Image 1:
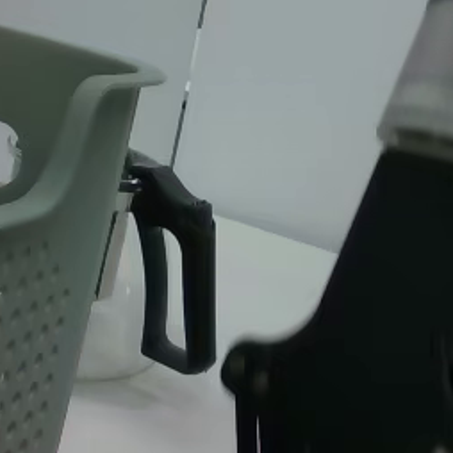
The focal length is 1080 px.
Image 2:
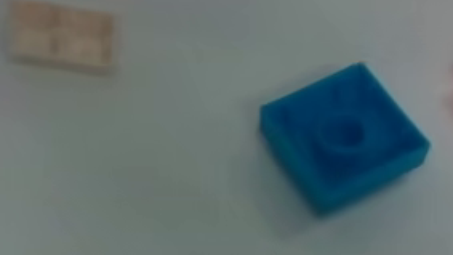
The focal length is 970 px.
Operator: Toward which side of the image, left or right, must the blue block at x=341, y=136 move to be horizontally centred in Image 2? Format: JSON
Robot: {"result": "left"}
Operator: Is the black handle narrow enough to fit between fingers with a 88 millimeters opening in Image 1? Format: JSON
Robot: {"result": true}
